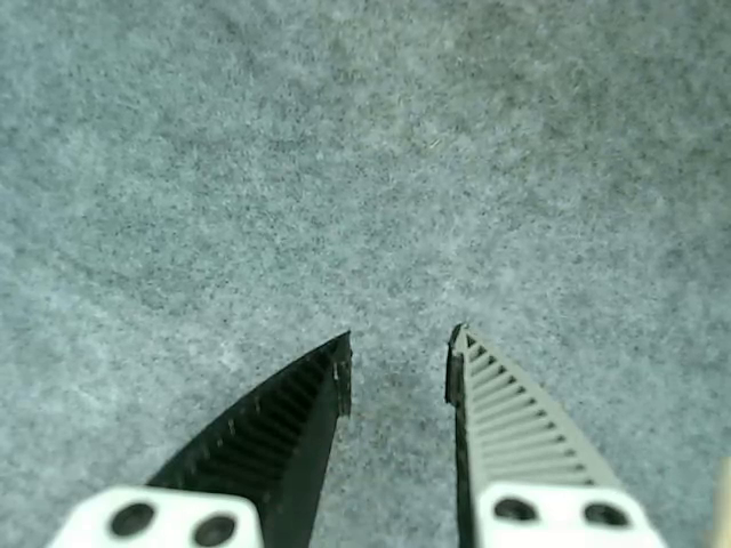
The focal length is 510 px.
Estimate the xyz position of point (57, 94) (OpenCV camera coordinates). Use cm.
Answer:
(-7.8, -4.5, 13.3)

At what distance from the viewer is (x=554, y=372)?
0.488 feet

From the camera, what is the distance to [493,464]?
7.8 cm

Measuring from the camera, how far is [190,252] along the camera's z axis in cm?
13.8

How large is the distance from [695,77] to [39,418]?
0.208 meters

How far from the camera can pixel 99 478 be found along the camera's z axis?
5.38 inches

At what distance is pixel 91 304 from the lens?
136 millimetres

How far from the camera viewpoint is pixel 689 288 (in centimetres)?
15.2

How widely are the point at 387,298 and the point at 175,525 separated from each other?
84 mm

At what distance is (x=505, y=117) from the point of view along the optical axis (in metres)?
0.145

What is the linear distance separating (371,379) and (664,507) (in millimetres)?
96

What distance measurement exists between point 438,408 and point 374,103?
8.7 centimetres

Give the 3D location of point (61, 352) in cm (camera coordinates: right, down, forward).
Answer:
(-7.8, 2.1, 13.5)

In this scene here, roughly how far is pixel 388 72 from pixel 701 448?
143 millimetres

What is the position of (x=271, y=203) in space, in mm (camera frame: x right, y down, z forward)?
(-25, -18, 140)

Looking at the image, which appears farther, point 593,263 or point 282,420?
point 593,263

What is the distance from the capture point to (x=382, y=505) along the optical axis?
0.145 m

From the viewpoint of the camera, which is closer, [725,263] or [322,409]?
[322,409]

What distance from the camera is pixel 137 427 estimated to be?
138mm
